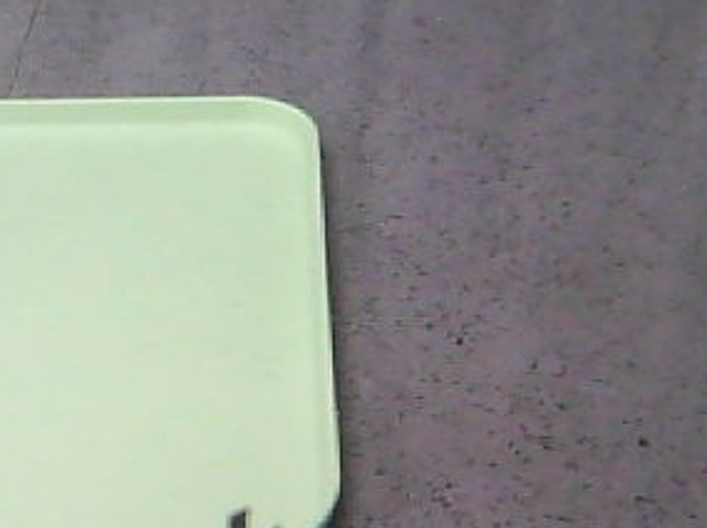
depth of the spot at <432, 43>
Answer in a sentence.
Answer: The depth is 60.6 cm.
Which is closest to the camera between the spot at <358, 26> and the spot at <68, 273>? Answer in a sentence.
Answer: The nearer one is the spot at <68, 273>.
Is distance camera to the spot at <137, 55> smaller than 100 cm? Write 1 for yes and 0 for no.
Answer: 1
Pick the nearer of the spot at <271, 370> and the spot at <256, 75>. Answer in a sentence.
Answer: I'd say the spot at <271, 370>.
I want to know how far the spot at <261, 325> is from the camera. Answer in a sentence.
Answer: I'd estimate 42.4 cm.
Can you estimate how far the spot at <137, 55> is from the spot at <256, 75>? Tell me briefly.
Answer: approx 6.3 cm
